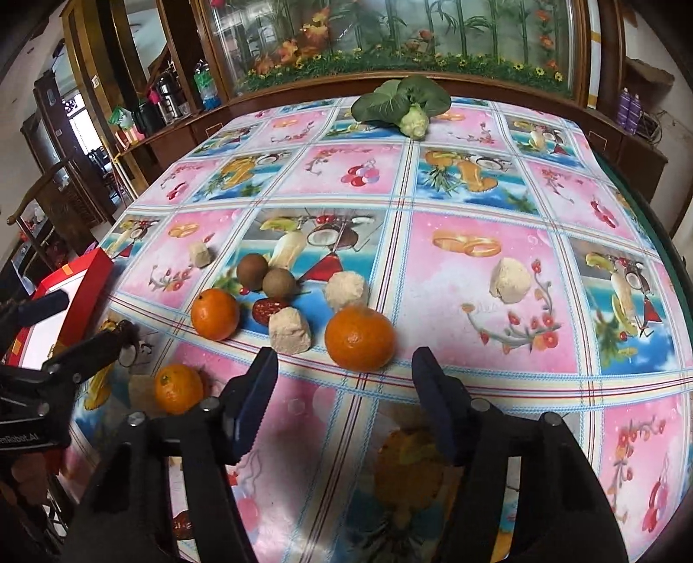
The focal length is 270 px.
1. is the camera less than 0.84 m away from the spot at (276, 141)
yes
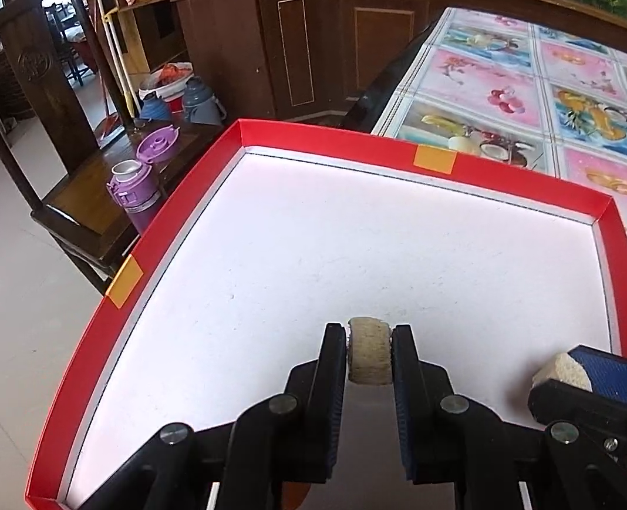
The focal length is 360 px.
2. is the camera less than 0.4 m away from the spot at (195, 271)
yes
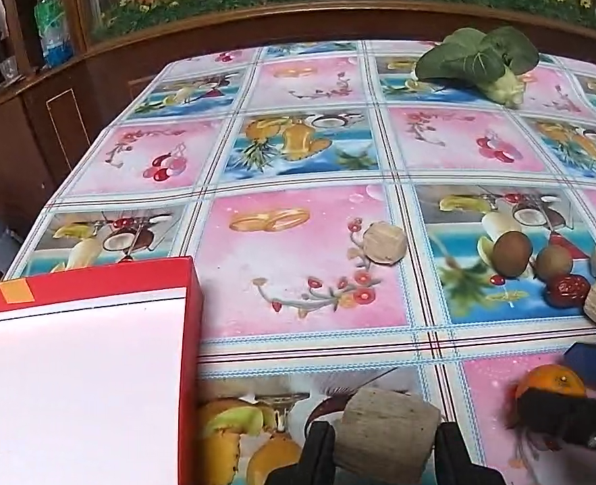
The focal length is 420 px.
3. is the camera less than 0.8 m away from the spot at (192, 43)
no
